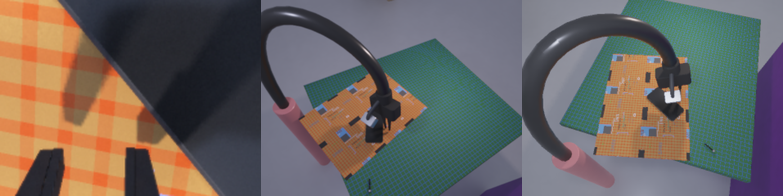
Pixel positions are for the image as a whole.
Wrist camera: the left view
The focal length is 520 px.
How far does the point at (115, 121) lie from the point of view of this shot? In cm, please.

13.0 centimetres

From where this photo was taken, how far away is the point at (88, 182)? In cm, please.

13.8 centimetres

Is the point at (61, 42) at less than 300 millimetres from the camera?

yep

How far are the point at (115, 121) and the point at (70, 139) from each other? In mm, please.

13 millimetres

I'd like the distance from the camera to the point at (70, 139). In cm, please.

13.5 centimetres

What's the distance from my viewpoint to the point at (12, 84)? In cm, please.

13.3 centimetres

